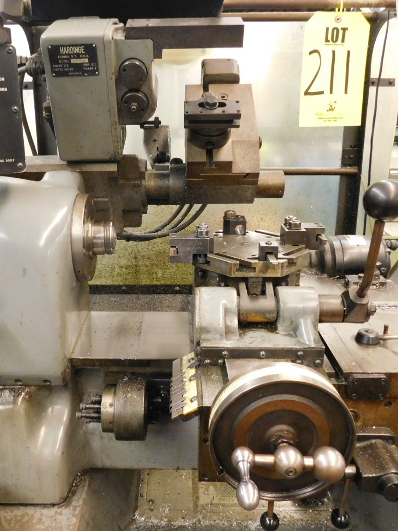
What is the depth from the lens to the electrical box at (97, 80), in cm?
95.6
